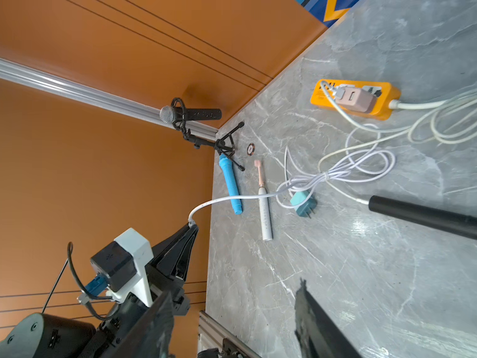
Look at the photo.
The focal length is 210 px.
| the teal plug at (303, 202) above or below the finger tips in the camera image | above |
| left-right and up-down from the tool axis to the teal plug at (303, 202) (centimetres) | 14.2 right, 14.6 down |
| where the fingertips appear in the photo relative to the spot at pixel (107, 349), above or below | above |
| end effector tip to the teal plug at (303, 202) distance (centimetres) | 38.0 |
